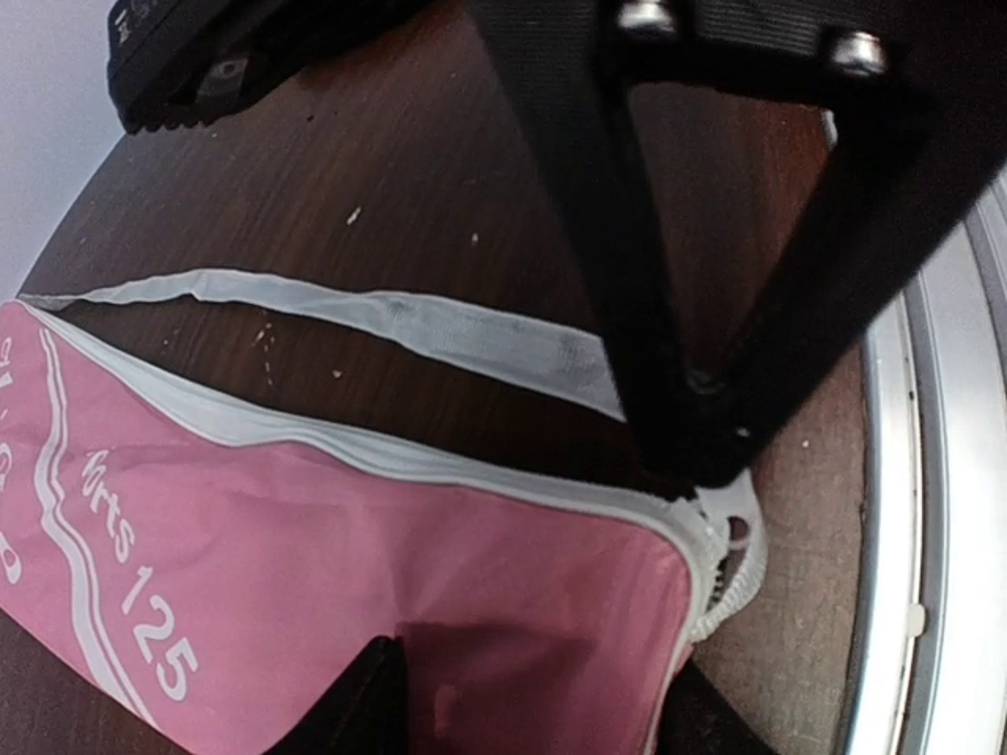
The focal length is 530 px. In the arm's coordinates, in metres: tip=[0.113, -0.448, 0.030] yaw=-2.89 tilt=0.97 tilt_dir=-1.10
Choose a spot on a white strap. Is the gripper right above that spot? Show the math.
White strap: at (543, 357)
Spot straight below the gripper: (523, 667)
Error right in the picture ≈ 0.000 m
Error up in the picture ≈ 0.081 m
Picture right, in the arm's axes = (cos(yaw), sin(yaw)) = (cos(-2.89), sin(-2.89)) = (-0.969, -0.249)
Picture up, in the arm's axes = (-sin(yaw), cos(yaw)) = (0.249, -0.969)
Move = error right × picture right + error up × picture up = 0.000 × (-0.969, -0.249) + 0.081 × (0.249, -0.969) = (0.020, -0.078) m
New position = tip + move = (0.113, -0.448) + (0.020, -0.078) = (0.133, -0.526) m
Length of the move = √(0.020² + (-0.078)²) = 0.081 m
Lined up (within 0.02 m)? 0.081 ≥ 0.02, so no
